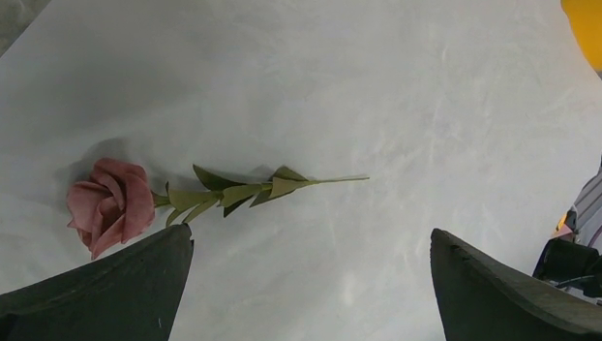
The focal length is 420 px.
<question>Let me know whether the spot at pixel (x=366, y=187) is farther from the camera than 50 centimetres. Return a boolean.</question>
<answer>False</answer>
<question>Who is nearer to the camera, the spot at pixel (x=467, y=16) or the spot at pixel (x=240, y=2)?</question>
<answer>Between the spot at pixel (x=467, y=16) and the spot at pixel (x=240, y=2), the one more in the foreground is the spot at pixel (x=240, y=2).</answer>
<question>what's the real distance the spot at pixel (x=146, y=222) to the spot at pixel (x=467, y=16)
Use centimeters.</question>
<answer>Measured in 3D, the distance from the spot at pixel (x=146, y=222) to the spot at pixel (x=467, y=16) is 35.6 centimetres.</answer>
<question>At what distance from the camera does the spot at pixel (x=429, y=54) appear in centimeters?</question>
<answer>The range from the camera to the spot at pixel (x=429, y=54) is 38.0 centimetres.</answer>
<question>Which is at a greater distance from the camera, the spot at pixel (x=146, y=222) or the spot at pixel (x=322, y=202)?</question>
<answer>Of the spot at pixel (x=146, y=222) and the spot at pixel (x=322, y=202), the one sitting further away is the spot at pixel (x=322, y=202).</answer>
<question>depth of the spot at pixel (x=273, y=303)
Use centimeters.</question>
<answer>The distance from the camera to the spot at pixel (x=273, y=303) is 31.8 centimetres.</answer>
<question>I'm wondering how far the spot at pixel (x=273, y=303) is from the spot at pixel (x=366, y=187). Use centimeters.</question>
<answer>Between the spot at pixel (x=366, y=187) and the spot at pixel (x=273, y=303), the distance is 12.4 centimetres.</answer>
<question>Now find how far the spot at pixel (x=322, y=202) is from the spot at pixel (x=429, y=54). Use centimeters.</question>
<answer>A straight line from the spot at pixel (x=429, y=54) to the spot at pixel (x=322, y=202) would be 17.3 centimetres long.</answer>
